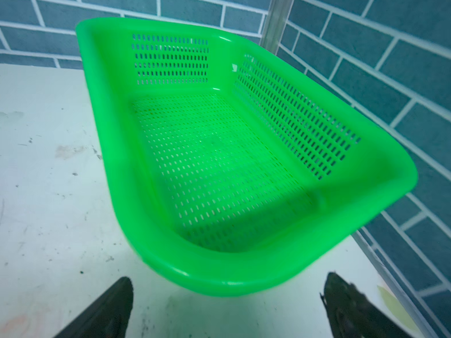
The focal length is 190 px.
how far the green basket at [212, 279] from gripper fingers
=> about 18 millimeters
